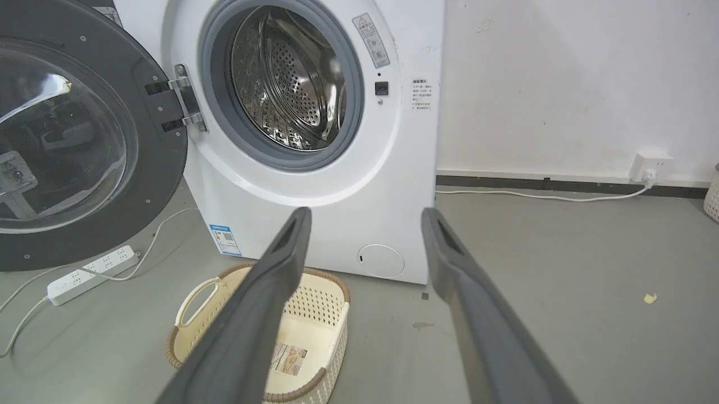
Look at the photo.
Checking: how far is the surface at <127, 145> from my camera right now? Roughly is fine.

approximately 0.46 m

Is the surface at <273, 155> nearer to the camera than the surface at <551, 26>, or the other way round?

the surface at <273, 155>

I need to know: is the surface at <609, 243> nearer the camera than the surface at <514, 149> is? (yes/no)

yes

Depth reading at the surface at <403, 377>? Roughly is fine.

approximately 0.52 m

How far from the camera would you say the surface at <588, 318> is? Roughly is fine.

approximately 0.57 m

